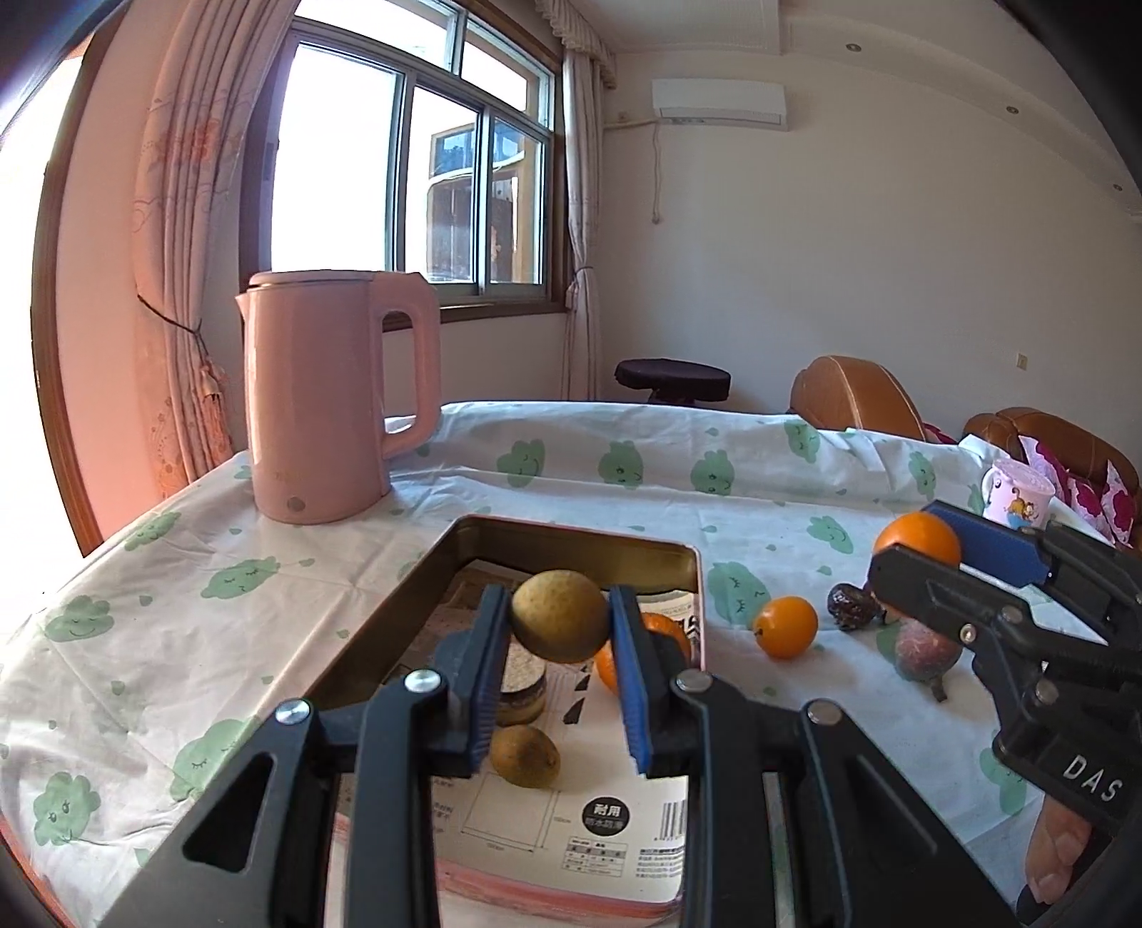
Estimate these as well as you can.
Would you mind estimating how wide the yellow-green fruit at (561, 617) is, in cm? Answer: 2.5cm.
